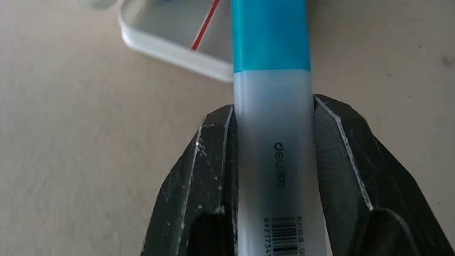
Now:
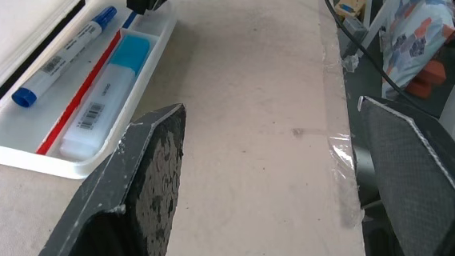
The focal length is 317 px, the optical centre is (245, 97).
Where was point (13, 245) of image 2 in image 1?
[176, 137]
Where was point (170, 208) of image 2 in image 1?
on the gripper
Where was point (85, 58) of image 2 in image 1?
out of view
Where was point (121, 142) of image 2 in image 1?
on the gripper
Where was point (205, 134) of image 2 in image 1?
[348, 50]
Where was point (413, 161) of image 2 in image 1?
on the gripper
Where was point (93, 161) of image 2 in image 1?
hidden
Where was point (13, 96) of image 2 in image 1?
out of view
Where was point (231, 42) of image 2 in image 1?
out of view
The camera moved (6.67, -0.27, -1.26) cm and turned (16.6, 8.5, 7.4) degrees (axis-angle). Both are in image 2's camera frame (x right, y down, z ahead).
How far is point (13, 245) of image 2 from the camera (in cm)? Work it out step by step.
Same point in image 1: (176, 137)
Lens distortion: too large to triangulate
Depth ≈ 16.3 cm
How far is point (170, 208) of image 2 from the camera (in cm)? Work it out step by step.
Same point in image 1: it moves with the camera, so can't triangulate
Depth ≈ 8.5 cm
